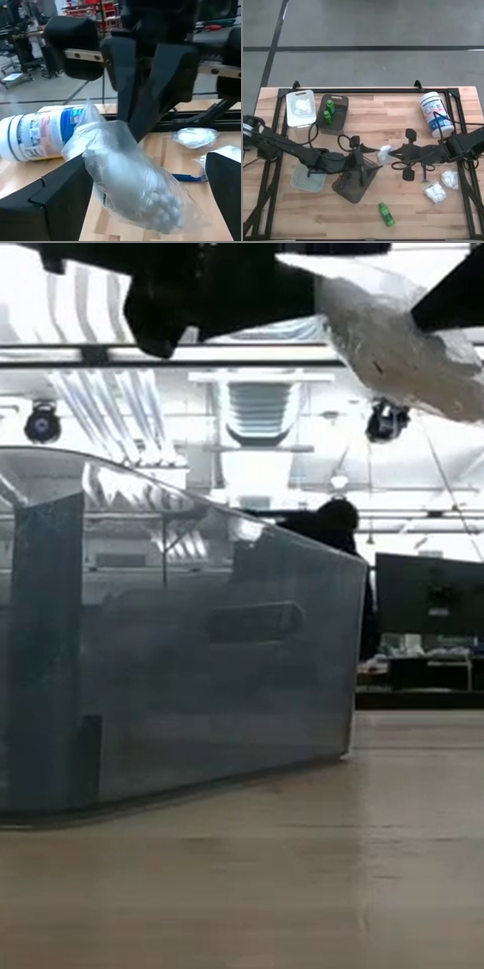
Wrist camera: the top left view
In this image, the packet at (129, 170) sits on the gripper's left.
